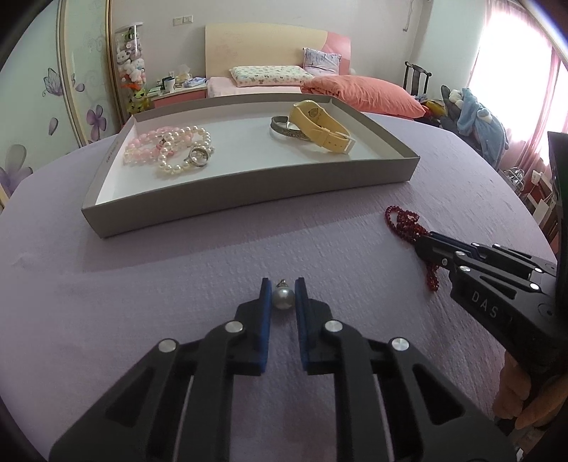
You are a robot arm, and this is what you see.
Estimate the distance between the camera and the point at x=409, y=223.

171 mm

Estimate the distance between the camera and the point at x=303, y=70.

1558 mm

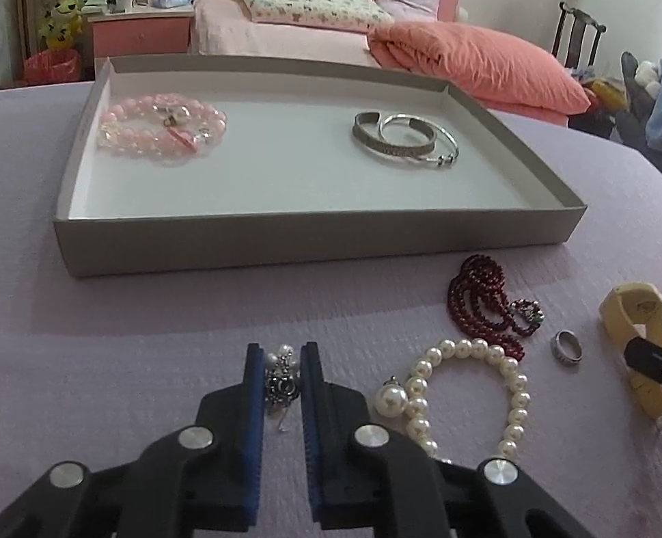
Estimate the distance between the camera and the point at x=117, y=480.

60 mm

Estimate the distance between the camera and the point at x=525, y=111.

1235 mm

